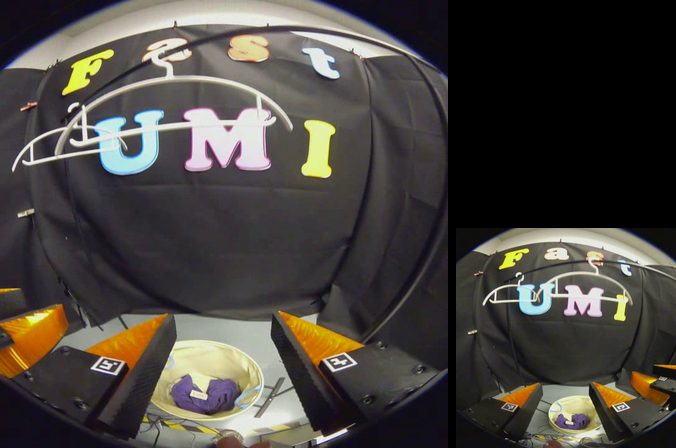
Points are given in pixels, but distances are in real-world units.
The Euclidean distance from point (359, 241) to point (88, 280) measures 157.4 cm.
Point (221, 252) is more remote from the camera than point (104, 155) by 23.2 cm.
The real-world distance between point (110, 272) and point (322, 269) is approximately 121.6 cm.
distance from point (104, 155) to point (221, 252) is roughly 73.9 cm
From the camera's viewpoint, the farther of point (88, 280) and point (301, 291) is point (301, 291).
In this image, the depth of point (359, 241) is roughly 92.1 cm.
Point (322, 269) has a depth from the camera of 104.8 cm.
